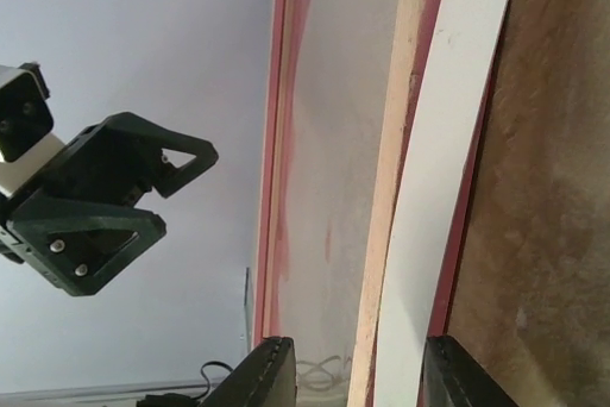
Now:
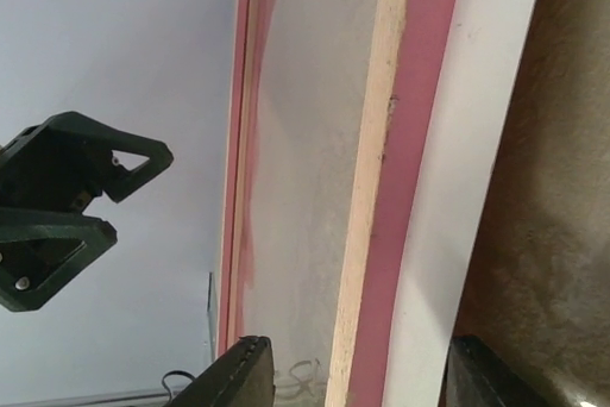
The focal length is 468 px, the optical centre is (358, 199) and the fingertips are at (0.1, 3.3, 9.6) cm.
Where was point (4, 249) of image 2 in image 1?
[66, 238]
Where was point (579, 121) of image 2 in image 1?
[586, 86]
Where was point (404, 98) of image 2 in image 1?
[423, 72]
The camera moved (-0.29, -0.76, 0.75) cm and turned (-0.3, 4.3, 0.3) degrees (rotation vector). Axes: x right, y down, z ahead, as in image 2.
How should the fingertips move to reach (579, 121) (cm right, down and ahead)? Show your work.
In image 1: (586, 86)
Lens distortion: small
With the camera's turn undone = (586, 86) rotated by (0.3, -4.3, -0.3) degrees = (544, 86)
Shift in x = 544 - 579 = -35 px
Pixels from centre = 544 - 358 = 186 px
Depth = (focal length * move right - pixels from centre * move ahead) / shift = (468 * (-0.29) - 186 * 0.75) / (-35) = (-135.72 - 139.5) / (-35) = -275.22 / (-35) = 7.9 cm
Right of the camera = (x - centre x) * depth / focal length = (579 - 358) * 7.9 / 468 = 3.7 cm
Down from the camera = (y - centre y) * depth / focal length = (121 - 199) * 7.9 / 468 = -1.3 cm
From the fingertips = (right, down, depth) - fingertips = (3.7, -1.3, 7.9) - (0.1, 3.3, 9.6) = (3.6, -4.6, -1.7) cm
Would closing now pinch that exact spot? no
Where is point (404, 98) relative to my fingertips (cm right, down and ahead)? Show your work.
In image 1: (423, 72)
Lens distortion: small
With the camera's turn undone = (423, 72) rotated by (0.3, -4.3, -0.3) degrees = (387, 70)
Shift in y = 70 - 98 = -28 px
Pixels from centre = 70 - 199 = -129 px
Depth = (focal length * move down - pixels from centre * move ahead) / shift = (468 * (-0.76) - (-129) * 0.75) / (-28) = (-355.68 - (-96.75)) / (-28) = -258.93 / (-28) = 9.2 cm
Right of the camera = (x - centre x) * depth / focal length = (404 - 358) * 9.2 / 468 = 0.9 cm
Down from the camera = (y - centre y) * depth / focal length = (98 - 199) * 9.2 / 468 = -2.0 cm
From the fingertips = (right, down, depth) - fingertips = (0.9, -2.0, 9.2) - (0.1, 3.3, 9.6) = (0.8, -5.3, -0.4) cm
Would closing now pinch that exact spot? no
